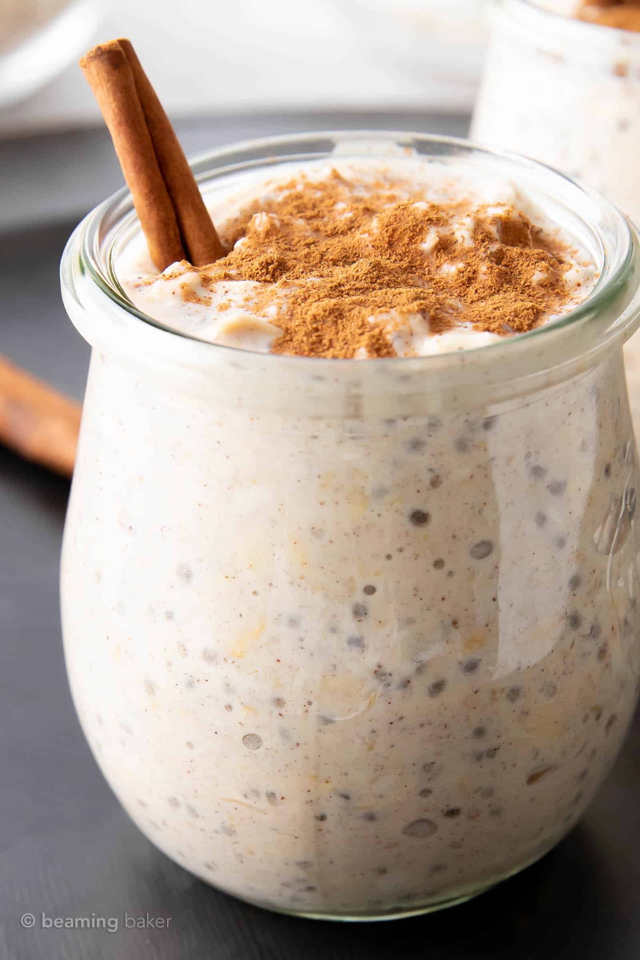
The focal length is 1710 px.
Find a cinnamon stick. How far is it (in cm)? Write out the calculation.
Position in the image: (151, 159)
Endpoints: (103, 43), (197, 266)
Size in pixels = sqrt((197 - 103)**2 + (266 - 43)**2) = 242 px
Real size ~ 2.9 cm
Distance from the camera = focal length * real size / size in pixels = 1710 * 2.9 / 242 = 20.5 cm
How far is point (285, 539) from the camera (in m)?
0.181
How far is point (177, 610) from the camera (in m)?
0.189
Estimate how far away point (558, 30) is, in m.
0.262
